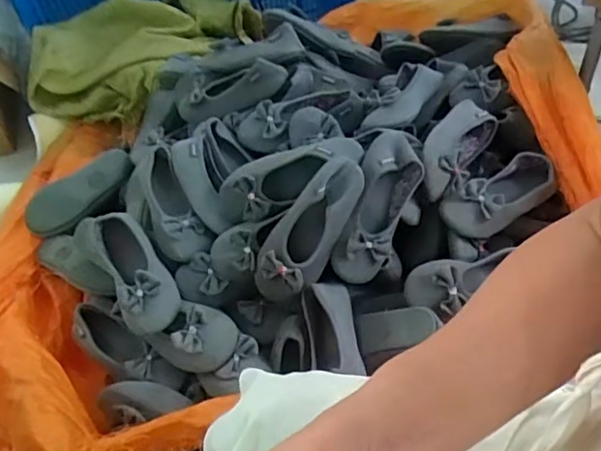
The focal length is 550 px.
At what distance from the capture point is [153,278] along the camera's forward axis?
0.877 m

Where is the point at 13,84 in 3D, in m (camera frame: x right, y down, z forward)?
(-0.833, -0.409, 1.631)

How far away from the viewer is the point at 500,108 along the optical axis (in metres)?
1.020

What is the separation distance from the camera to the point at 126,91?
1441 millimetres

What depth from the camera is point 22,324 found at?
0.959 metres

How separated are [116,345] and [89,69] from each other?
897 millimetres

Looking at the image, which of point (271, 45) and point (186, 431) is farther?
point (271, 45)

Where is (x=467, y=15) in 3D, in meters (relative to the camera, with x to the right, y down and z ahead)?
(0.424, -0.533, 1.362)

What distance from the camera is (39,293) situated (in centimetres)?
111.4

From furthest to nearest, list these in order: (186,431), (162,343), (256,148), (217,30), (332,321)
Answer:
(217,30), (256,148), (162,343), (332,321), (186,431)

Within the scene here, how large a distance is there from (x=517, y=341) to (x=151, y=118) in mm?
1226

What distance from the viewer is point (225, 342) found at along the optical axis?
0.844 meters

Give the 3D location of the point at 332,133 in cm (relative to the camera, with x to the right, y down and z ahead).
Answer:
(5.8, -16.6, 97.9)

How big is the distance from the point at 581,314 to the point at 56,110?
155.5cm

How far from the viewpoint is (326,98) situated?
1.065 m

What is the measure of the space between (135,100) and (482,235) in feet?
3.228

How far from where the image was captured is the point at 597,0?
916 millimetres

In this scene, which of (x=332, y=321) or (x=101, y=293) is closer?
(x=332, y=321)

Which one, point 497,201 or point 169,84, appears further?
point 169,84

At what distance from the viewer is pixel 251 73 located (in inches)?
44.22

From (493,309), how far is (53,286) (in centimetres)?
98.6

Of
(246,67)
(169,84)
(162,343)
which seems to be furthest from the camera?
(169,84)

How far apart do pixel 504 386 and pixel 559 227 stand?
124 millimetres
